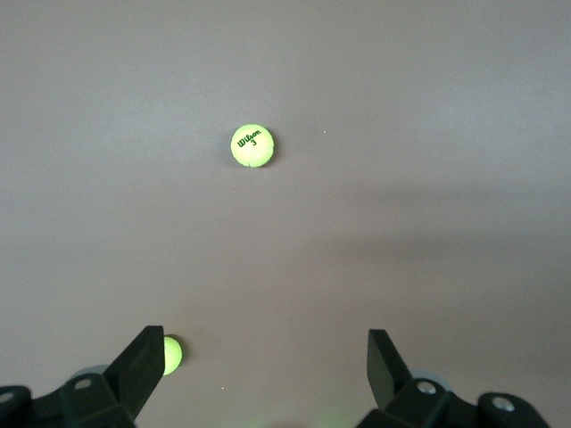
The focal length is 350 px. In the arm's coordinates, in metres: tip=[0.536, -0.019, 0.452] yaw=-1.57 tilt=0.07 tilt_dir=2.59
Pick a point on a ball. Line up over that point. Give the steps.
Ball: pixel (252, 145)
Spot straight below the gripper: (291, 215)
Offset right in the picture ≈ -0.057 m
Offset up in the picture ≈ 0.120 m
Picture right, in the arm's axes = (cos(yaw), sin(yaw)) = (cos(-1.57), sin(-1.57)) = (0.001, -1.000)
Picture up, in the arm's axes = (-sin(yaw), cos(yaw)) = (1.000, 0.001)
Move = offset right × picture right + offset up × picture up = -0.057 × (0.001, -1.000) + 0.120 × (1.000, 0.001) = (0.120, 0.057) m
Goal = tip + move = (0.536, -0.019) + (0.120, 0.057) = (0.656, 0.038) m
Length of the move = √(0.120² + 0.057²) = 0.133 m
Lined up before moving (within 0.02 m)? 0.133 ≥ 0.02, so no
